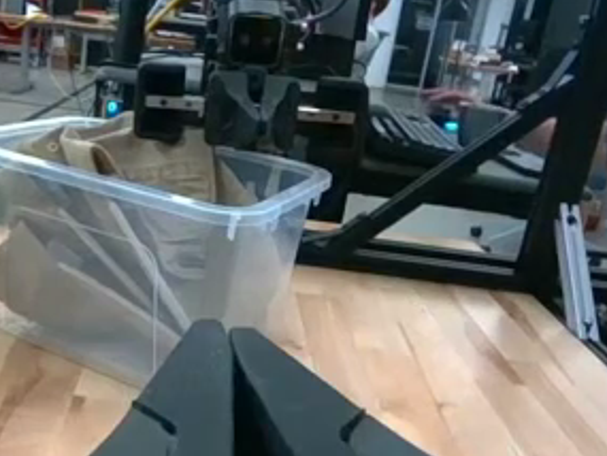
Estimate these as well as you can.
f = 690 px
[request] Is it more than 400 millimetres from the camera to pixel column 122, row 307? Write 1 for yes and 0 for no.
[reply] 1
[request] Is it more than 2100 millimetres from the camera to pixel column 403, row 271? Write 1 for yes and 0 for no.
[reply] 0
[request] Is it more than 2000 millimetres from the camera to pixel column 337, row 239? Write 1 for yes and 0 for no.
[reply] 0
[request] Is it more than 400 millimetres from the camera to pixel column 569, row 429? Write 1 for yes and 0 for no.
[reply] 1
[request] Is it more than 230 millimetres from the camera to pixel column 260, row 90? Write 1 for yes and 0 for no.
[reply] 1
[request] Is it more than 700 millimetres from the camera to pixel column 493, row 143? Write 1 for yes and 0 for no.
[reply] 1
